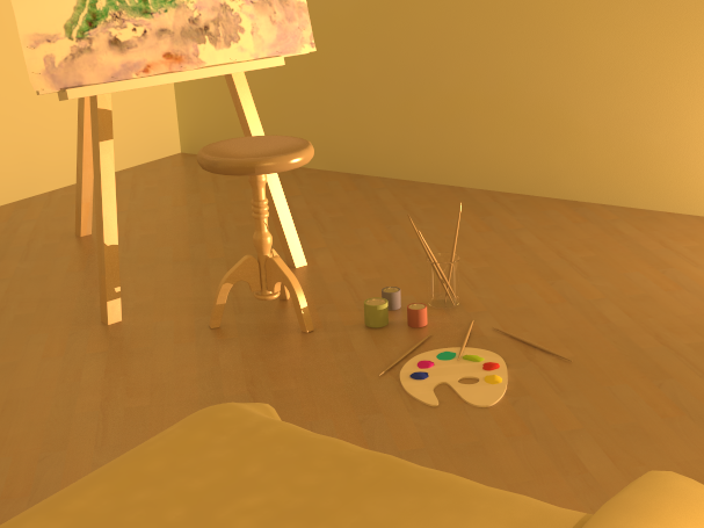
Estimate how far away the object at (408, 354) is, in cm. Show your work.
Edges: (380, 376), (431, 335)
Actual size: about 18.5 cm
Size in the image = sqrt((431 - 380)^2 + (376 - 335)^2) = 65 px
Focal length: about 1030 px
Depth = focal length * actual size / size in the image = 1030 * 18.5 / 65 = 293.2 cm
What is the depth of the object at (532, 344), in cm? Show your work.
Edges: (493, 328), (570, 361)
Actual size: about 24.0 cm
Size in the image = sqrt((570 - 493)^2 + (361 - 328)^2) = 84 px
Depth = focal length * actual size / size in the image = 1030 * 24.0 / 84 = 294.3 cm
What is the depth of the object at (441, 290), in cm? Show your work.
Edges: (447, 265), (449, 308)
Actual size: about 13.6 cm
Size in the image = sqrt((449 - 447)^2 + (308 - 265)^2) = 43 px
Depth = focal length * actual size / size in the image = 1030 * 13.6 / 43 = 325.8 cm
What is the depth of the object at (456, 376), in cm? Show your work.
Edges: (400, 376), (508, 376)
Actual size: about 29.3 cm
Size in the image = 508 - 400 = 108 px
Depth = focal length * actual size / size in the image = 1030 * 29.3 / 108 = 279.4 cm
